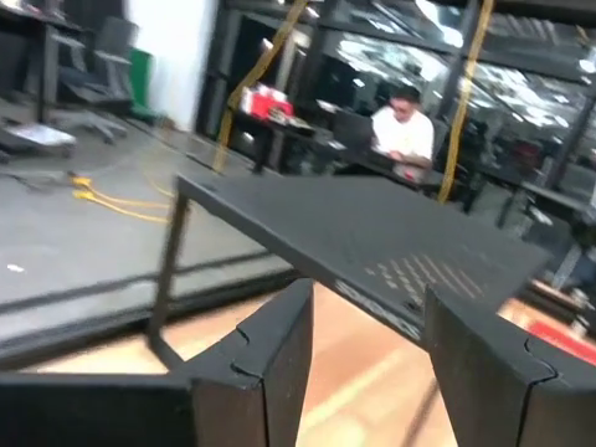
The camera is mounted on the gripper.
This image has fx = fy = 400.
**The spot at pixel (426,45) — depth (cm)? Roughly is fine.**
294 centimetres

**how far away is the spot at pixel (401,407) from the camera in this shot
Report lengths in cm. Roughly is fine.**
27 centimetres

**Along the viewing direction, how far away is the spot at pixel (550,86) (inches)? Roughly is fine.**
102 inches

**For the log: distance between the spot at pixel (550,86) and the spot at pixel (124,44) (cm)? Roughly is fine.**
314 centimetres

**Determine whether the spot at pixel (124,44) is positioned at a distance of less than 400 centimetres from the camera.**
Yes

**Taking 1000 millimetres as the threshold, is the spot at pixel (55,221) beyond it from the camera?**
Yes

